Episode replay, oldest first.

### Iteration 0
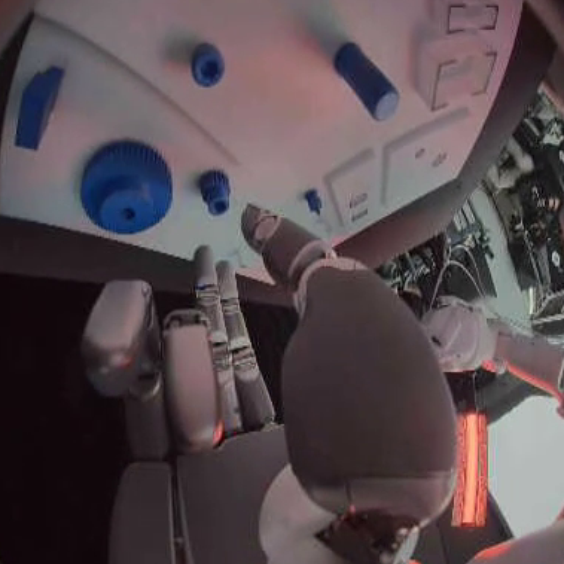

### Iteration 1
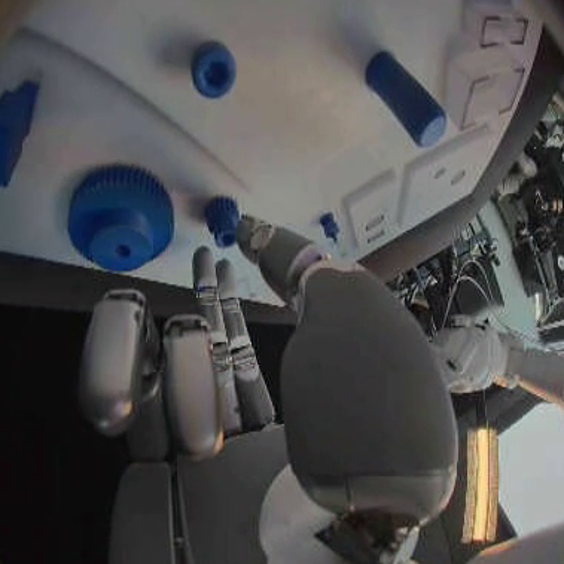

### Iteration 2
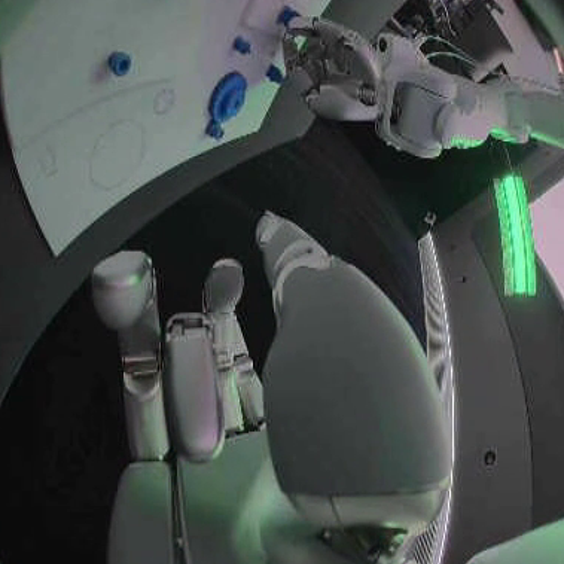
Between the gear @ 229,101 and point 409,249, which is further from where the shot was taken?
point 409,249
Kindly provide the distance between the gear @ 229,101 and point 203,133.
2.2 in
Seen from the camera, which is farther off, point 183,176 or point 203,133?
point 183,176
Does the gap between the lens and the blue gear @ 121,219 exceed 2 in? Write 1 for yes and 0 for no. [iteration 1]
1
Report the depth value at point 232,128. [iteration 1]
3.4 in
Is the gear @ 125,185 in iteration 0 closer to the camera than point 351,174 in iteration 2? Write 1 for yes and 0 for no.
1
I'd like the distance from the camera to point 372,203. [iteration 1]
7.1 in
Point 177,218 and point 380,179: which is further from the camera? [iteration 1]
point 380,179
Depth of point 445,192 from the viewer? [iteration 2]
80.6 in
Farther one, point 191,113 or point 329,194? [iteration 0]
point 329,194
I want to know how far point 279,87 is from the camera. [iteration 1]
2.9 in
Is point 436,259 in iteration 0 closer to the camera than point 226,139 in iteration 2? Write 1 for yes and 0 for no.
0
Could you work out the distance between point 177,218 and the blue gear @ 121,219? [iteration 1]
1.8 in
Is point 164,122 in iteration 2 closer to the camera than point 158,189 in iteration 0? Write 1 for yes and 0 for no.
0
